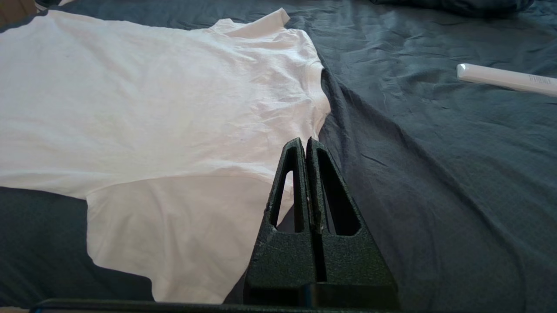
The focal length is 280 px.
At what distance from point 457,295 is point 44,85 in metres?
0.646

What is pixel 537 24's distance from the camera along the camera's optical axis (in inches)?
28.93

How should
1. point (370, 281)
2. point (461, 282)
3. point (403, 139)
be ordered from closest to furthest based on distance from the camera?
point (370, 281) < point (461, 282) < point (403, 139)

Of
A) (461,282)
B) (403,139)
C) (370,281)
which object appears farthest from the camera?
(403,139)

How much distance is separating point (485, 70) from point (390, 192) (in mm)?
394

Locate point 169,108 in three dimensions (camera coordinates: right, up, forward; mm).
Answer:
(-163, 73, 416)

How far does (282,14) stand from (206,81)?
1.091 feet

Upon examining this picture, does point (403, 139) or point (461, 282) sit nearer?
point (461, 282)

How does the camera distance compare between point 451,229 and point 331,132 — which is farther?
point 331,132

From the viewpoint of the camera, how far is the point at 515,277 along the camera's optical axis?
0.856 feet

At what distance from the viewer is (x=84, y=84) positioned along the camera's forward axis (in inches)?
18.38

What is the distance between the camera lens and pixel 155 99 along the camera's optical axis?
43.5cm

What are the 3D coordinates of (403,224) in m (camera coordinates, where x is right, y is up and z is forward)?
(0.130, -0.070, 0.293)

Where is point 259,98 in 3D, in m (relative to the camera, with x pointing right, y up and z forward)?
(-0.031, 0.092, 0.428)

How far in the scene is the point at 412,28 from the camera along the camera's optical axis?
71.7 cm

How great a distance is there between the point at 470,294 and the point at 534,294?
0.054 metres

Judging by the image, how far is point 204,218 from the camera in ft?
1.002

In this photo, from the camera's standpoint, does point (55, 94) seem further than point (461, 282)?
Yes

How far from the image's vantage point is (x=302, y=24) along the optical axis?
0.716 m

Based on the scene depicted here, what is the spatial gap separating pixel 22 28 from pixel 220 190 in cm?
68.0

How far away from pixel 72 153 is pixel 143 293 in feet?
0.657

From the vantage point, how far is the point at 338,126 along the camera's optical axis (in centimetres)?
39.0

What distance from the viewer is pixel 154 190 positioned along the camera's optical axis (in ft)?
1.050
